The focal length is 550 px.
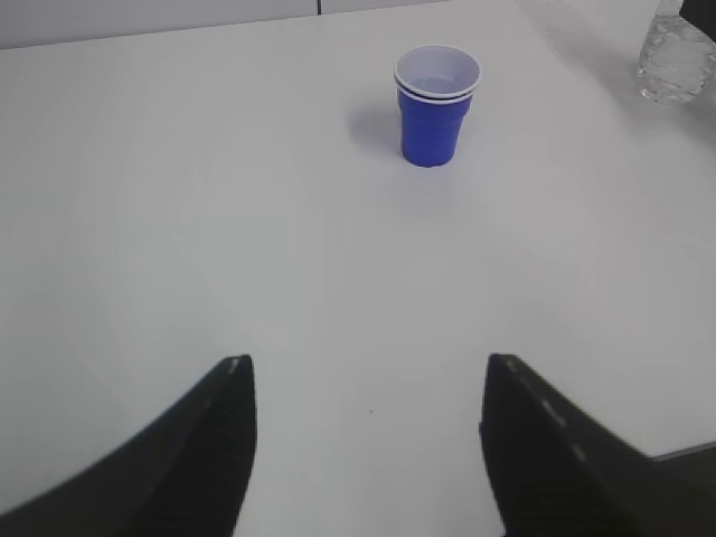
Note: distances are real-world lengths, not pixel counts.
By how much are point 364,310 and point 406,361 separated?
0.167ft

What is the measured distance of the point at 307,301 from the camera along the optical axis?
1.351 feet

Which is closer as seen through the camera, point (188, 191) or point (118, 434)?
point (118, 434)

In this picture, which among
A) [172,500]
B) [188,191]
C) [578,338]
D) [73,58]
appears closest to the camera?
[172,500]

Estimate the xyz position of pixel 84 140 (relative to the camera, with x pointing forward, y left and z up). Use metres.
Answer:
(0.525, 0.259, 0.104)

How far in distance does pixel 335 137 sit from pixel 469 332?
0.781 feet

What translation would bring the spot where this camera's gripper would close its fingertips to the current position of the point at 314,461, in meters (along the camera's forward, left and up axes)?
(0.219, 0.029, -0.098)

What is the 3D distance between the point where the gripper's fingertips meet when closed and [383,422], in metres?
0.247

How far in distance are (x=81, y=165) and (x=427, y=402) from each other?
37.4 cm

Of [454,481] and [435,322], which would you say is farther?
[435,322]

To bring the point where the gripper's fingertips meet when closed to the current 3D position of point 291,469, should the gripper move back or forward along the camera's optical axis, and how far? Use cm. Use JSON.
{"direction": "forward", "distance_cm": 21.6}

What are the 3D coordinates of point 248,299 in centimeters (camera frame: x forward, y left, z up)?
(41.3, 8.2, -3.7)

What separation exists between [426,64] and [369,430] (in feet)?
1.018

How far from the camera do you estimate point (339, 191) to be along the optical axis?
0.483 meters

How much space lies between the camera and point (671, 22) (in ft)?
1.640

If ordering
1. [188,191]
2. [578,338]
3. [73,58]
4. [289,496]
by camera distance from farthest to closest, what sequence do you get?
[73,58]
[188,191]
[578,338]
[289,496]

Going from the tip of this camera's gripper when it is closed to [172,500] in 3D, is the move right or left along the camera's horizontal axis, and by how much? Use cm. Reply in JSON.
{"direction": "left", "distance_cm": 2.7}

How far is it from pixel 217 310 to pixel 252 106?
0.794 ft

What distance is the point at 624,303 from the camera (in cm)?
40.9

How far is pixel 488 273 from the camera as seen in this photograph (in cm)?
42.7

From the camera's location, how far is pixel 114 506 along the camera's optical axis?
6.6 centimetres

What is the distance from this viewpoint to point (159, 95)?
0.568m

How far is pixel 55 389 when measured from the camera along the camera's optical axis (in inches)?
14.53

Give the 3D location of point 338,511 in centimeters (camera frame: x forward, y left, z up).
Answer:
(32.2, 1.1, -15.2)

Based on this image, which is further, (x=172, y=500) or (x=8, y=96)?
(x=8, y=96)

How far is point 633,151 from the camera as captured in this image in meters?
0.514

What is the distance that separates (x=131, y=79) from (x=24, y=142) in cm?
12.5
